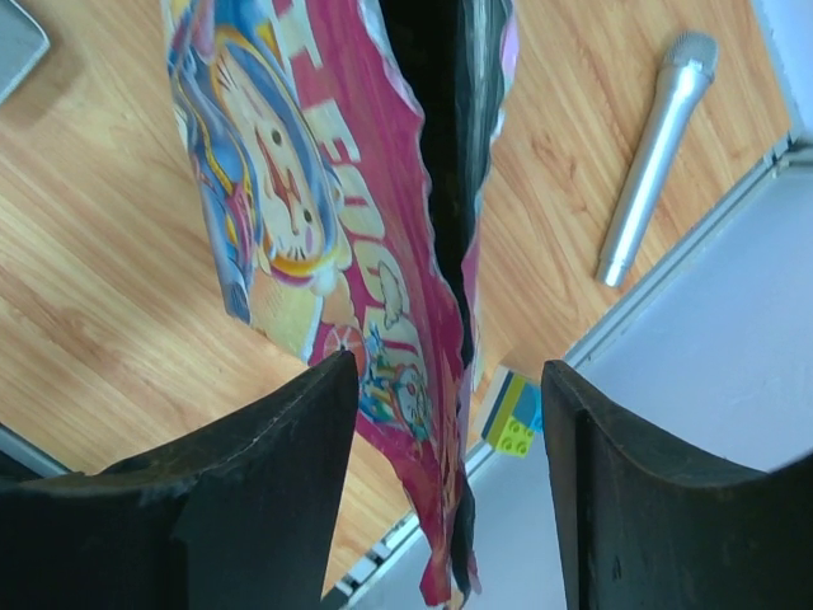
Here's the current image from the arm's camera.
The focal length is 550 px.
Input: What forward advance puts the fingertips level with the cat-food bag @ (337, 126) (millimetres)?
Output: 42mm.
Input: Could you work out how far sideways the hand must move to line up with the cat-food bag (millimetres)?
Output: Roughly 28mm to the left for the cat-food bag.
